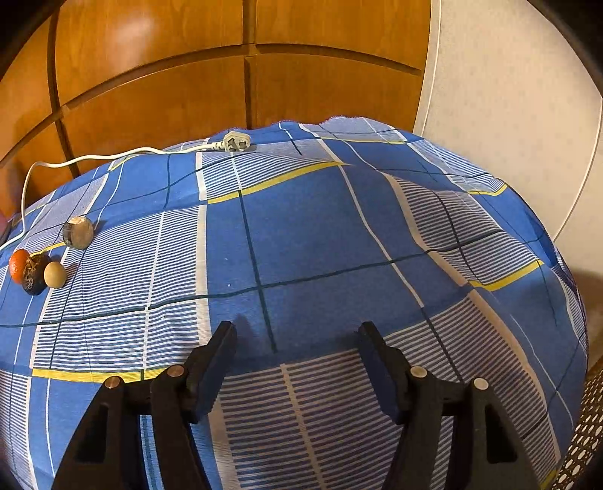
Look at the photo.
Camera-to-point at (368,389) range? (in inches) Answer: 3.9 in
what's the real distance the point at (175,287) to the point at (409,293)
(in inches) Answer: 6.1 in
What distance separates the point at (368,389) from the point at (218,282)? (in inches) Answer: 4.3 in
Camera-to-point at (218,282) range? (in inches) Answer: 5.6 in
